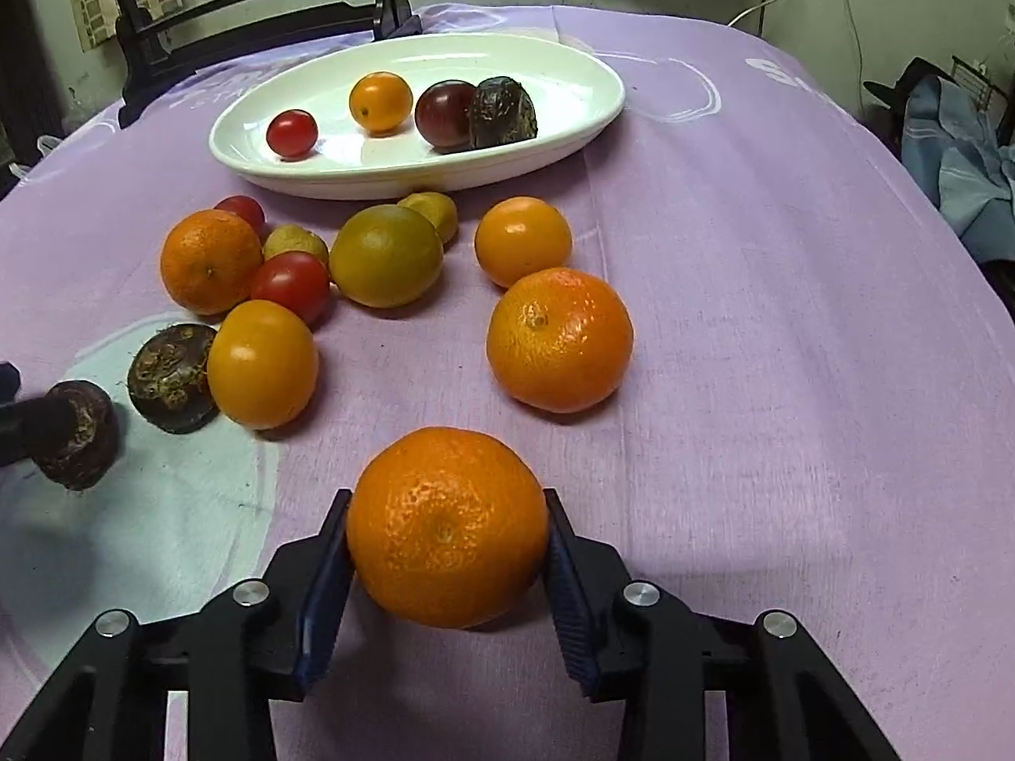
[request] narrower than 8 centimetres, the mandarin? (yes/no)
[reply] Yes.
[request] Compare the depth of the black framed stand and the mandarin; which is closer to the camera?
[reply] The mandarin.
